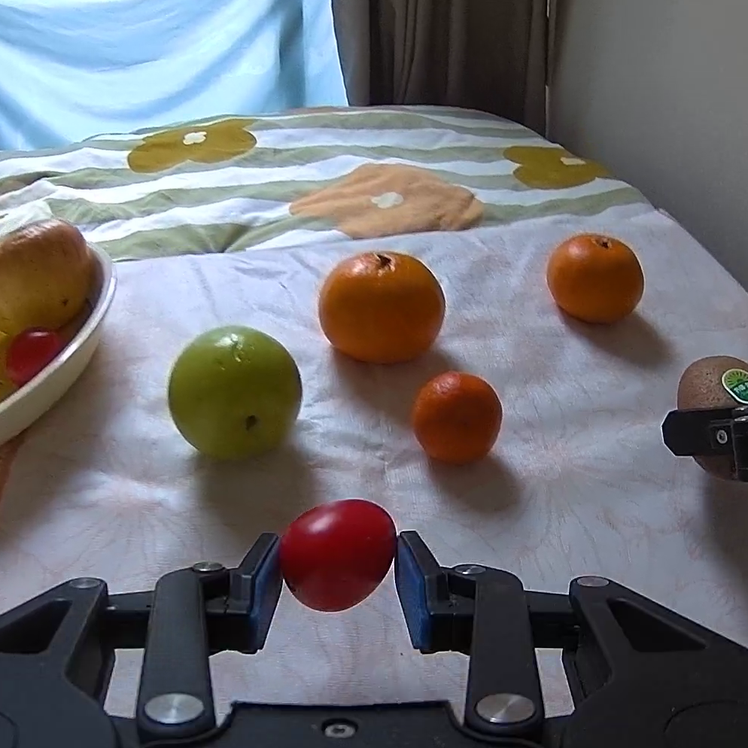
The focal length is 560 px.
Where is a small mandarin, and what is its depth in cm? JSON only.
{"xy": [457, 405], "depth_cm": 21.4}
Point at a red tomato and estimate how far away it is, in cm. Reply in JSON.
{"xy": [339, 552], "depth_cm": 13.1}
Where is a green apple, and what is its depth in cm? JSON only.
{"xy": [235, 390], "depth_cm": 20.6}
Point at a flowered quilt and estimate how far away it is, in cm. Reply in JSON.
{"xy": [277, 161], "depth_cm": 92.0}
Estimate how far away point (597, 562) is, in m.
0.19
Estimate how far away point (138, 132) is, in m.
1.09
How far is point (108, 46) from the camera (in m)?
1.17
